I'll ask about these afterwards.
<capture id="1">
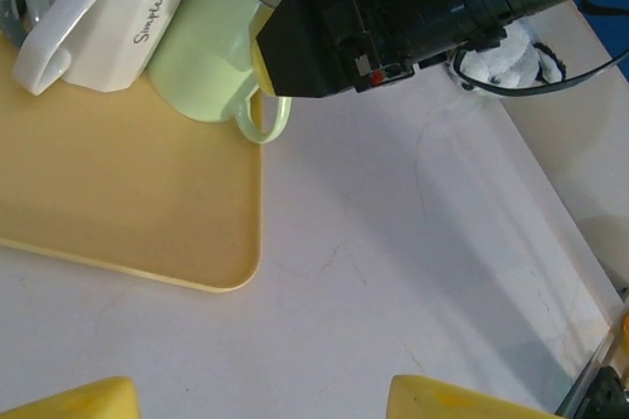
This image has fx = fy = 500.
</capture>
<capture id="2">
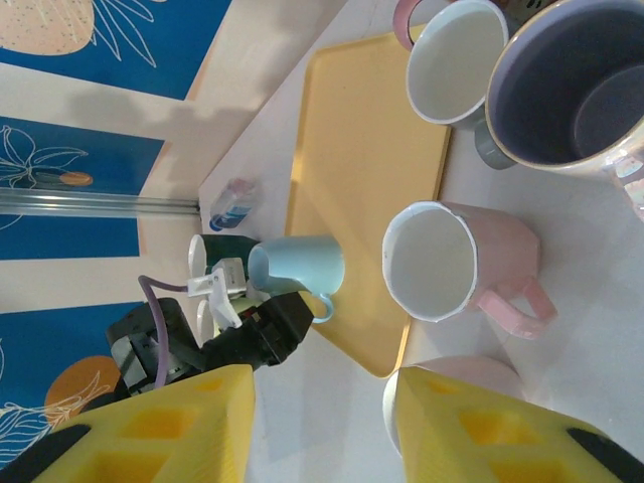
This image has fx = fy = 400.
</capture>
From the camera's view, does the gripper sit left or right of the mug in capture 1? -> right
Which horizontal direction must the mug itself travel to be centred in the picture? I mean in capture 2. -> left
